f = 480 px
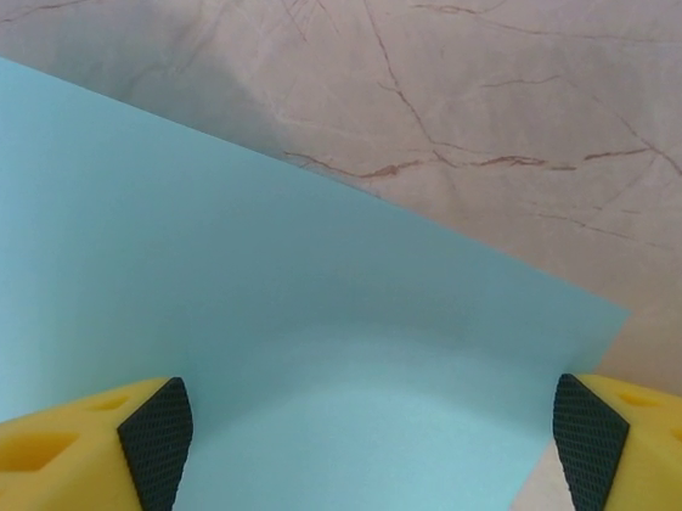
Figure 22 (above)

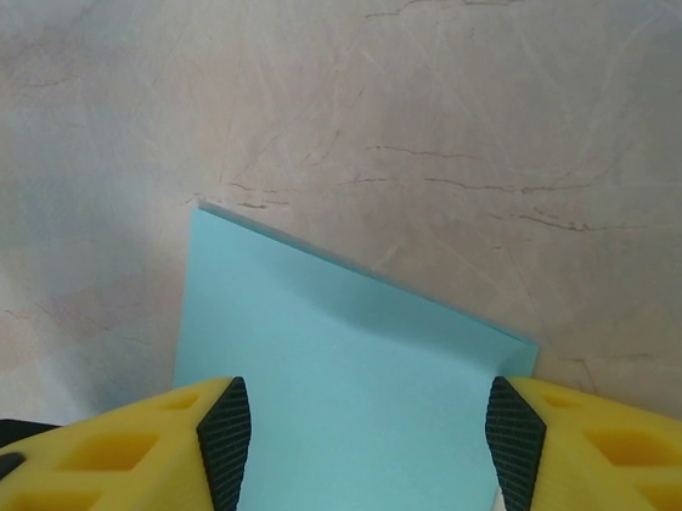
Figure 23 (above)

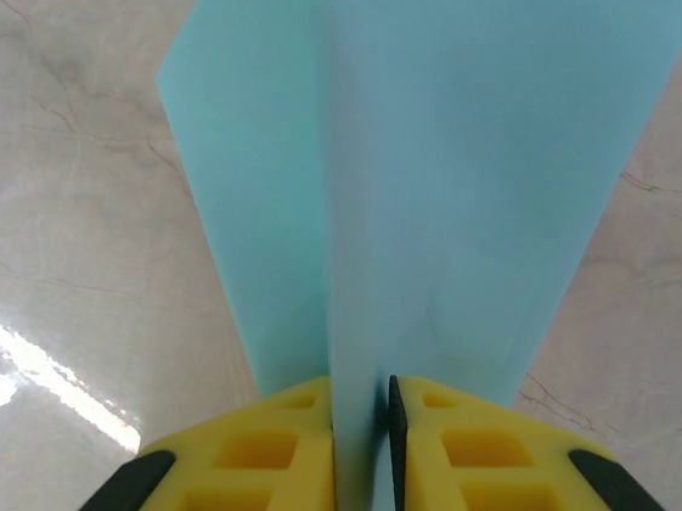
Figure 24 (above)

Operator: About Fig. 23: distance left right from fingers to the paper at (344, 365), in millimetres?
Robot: Left: 6 mm.
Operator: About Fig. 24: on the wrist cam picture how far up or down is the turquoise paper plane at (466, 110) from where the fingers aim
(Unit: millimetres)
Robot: Up: 49 mm.
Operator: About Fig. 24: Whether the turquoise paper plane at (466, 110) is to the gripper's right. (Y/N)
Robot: Y.
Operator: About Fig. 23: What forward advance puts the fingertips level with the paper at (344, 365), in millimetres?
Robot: 19 mm.
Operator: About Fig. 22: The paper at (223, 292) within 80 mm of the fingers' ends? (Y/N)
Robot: Y.
